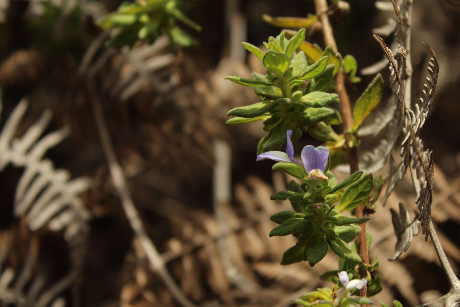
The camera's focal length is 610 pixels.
The purple flower located at 307,156 has a depth from the camera of 97 mm.
The estimated depth of the leaf cluster located at 289,92 from the camera is 102 mm.
The distance separating the leaf cluster located at 289,92 and the purple flower located at 307,156 is roughly 12 mm.
